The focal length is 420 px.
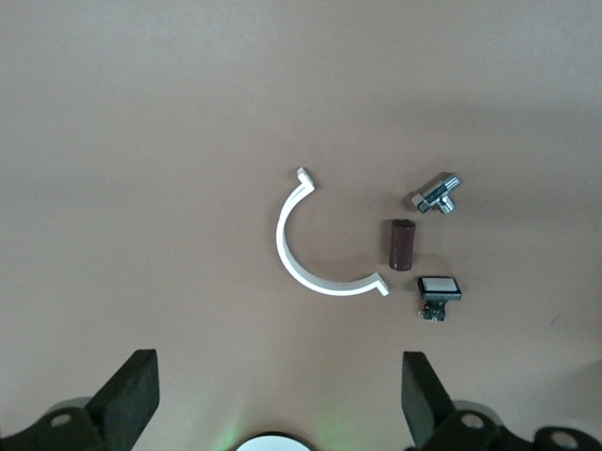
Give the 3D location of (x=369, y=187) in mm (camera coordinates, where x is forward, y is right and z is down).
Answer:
(513, 85, -47)

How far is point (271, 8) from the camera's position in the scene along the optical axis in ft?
1.456

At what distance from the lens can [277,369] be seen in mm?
627

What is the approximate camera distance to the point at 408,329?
1.927 feet

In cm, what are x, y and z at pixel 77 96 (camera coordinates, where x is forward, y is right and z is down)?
(49.2, -26.7, -15.4)

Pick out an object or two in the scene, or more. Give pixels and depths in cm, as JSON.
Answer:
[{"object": "white-capped switch", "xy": [440, 291], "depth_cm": 52.8}, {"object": "brown block", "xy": [402, 245], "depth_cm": 51.2}]

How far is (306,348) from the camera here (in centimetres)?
61.0

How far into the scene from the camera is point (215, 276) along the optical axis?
573 millimetres

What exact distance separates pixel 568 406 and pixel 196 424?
22.88 inches

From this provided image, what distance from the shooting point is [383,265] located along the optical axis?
21.71 inches

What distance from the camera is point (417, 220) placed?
1.723 ft

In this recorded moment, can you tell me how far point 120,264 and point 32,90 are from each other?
9.52 inches

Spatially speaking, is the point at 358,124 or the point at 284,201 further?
the point at 284,201

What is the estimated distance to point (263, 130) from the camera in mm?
494

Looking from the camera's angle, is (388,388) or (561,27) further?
(388,388)

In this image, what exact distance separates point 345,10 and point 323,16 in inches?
0.98

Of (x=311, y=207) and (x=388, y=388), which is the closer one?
(x=311, y=207)

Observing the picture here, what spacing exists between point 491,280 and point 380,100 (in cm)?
28.3
